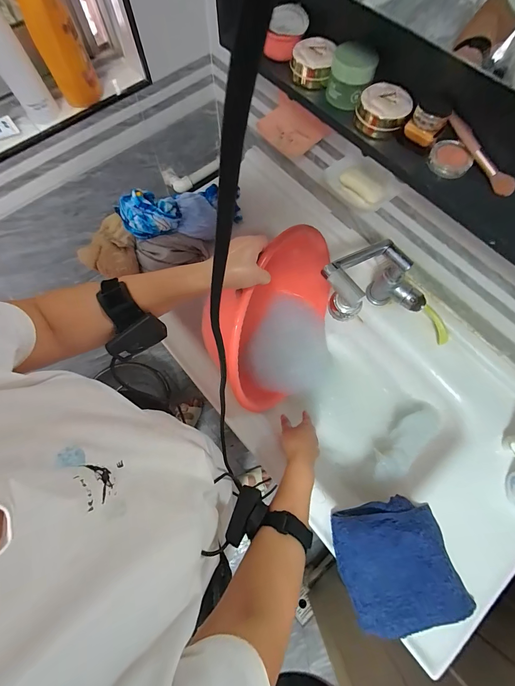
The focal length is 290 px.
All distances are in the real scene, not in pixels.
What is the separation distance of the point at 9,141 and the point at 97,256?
274 mm

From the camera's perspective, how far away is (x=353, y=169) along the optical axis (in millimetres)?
565

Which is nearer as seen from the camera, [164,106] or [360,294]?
[360,294]

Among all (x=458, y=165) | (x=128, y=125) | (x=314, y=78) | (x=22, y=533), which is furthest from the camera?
(x=128, y=125)

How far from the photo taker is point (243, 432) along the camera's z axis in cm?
57.0

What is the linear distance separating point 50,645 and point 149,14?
1146 mm

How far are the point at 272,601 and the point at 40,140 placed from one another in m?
0.887

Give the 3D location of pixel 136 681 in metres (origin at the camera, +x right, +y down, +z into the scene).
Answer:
(-0.072, 0.202, 0.175)

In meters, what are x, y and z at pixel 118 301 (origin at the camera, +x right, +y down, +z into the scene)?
(-0.166, -0.049, 0.351)

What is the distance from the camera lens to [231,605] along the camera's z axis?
0.312 metres

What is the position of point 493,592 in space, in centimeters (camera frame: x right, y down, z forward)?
(38.6, 40.9, 48.0)

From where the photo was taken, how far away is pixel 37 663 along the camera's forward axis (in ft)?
0.462

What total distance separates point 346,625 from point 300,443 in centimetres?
74.0

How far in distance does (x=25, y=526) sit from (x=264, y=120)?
2.489 feet

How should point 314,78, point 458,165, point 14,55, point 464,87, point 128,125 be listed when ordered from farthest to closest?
point 128,125 > point 14,55 > point 314,78 > point 458,165 > point 464,87

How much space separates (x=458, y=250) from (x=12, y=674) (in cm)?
69.0

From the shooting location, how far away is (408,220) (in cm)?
55.2

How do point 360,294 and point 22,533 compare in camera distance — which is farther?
point 360,294

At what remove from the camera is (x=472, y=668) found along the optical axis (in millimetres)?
496

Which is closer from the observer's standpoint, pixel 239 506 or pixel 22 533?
pixel 22 533

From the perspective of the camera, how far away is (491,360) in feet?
1.969

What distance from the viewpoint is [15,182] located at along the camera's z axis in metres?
0.621

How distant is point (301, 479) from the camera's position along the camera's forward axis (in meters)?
0.432
